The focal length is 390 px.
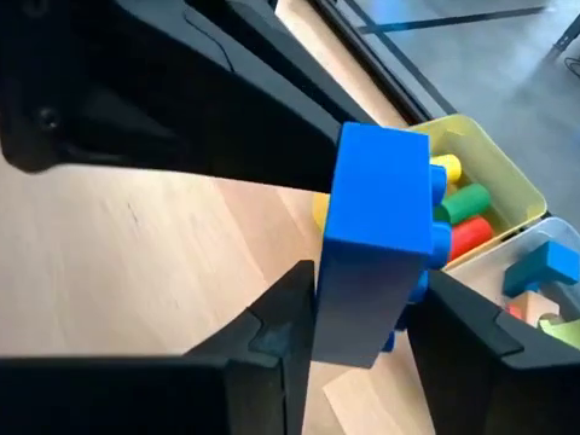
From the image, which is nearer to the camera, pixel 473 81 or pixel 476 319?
pixel 476 319

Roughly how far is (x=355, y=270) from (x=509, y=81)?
8.792ft

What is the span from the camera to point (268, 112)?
0.287ft

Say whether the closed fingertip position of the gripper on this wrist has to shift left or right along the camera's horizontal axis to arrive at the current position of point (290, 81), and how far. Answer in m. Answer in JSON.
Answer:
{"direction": "left", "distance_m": 0.019}

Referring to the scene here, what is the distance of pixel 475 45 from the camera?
7.972 feet

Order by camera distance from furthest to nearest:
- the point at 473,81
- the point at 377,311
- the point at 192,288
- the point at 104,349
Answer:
the point at 473,81 > the point at 192,288 > the point at 104,349 > the point at 377,311

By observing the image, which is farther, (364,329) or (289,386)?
(364,329)

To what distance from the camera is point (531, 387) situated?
2.02 inches

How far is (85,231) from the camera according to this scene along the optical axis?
12.52 inches

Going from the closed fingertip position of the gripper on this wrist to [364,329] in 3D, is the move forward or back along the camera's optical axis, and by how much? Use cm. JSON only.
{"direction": "back", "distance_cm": 1.8}

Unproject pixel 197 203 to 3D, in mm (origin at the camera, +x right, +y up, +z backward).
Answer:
(-79, 12, -351)

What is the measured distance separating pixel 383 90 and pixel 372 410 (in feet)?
1.226

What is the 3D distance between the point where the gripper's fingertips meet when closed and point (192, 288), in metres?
0.223

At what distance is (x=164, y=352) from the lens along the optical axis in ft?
0.917

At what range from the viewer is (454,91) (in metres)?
2.099

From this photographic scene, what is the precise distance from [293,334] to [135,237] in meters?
0.284

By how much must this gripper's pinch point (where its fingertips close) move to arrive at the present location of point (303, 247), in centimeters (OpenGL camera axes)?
(-0.6, -0.7, -23.8)

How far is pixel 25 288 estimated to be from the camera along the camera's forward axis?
287 millimetres

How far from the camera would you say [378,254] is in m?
0.068

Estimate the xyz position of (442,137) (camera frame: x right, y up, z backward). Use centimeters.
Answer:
(15.7, 8.2, -39.3)

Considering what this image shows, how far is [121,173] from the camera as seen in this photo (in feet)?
1.162

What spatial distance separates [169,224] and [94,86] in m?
0.251

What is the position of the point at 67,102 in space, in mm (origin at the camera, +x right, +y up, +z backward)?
(-49, 25, -91)

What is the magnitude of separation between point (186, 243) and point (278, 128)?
0.255 metres

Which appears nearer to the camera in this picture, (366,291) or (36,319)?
(366,291)

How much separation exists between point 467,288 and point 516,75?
108.92 inches

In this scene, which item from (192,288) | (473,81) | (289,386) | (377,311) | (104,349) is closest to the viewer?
(289,386)
